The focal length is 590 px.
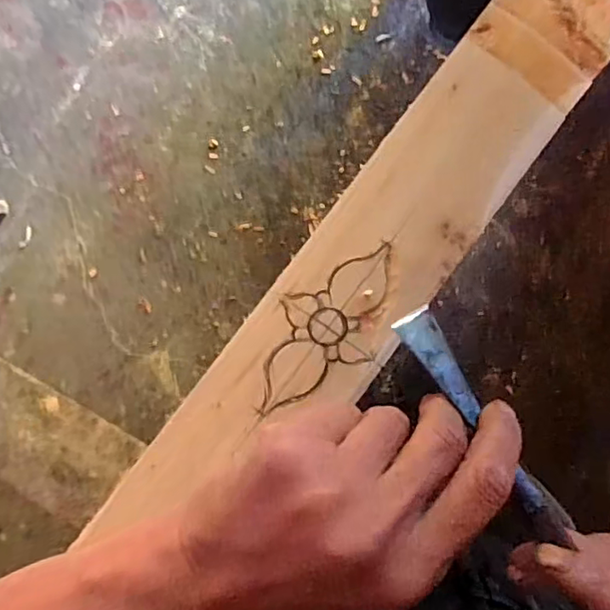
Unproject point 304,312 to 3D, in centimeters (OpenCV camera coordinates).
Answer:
(0.4, 0.5, 29.0)

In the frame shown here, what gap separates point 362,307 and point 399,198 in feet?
0.187

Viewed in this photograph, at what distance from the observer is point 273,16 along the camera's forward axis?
140.4 centimetres

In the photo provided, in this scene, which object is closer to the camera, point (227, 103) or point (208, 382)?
point (208, 382)

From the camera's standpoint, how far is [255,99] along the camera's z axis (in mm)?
1401

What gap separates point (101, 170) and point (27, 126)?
0.539 feet

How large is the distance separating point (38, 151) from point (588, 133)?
4.075ft

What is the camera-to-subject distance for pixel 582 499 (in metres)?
1.323

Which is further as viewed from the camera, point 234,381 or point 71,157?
point 71,157

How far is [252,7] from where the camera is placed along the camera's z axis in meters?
1.407

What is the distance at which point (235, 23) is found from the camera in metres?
1.406

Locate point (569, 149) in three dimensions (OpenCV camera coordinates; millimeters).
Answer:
(659, -382, 1371)

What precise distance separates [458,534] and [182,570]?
108 millimetres

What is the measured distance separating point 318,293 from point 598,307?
4.261ft

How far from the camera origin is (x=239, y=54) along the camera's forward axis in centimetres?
140.1

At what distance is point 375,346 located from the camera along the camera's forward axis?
287 millimetres

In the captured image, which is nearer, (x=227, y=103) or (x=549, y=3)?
(x=549, y=3)

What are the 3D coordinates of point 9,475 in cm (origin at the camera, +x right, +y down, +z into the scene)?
(-37.5, 23.4, 90.0)

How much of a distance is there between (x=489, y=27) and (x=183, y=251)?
1.179 m

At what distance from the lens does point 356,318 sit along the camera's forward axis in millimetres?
288

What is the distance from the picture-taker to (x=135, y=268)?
143.6cm
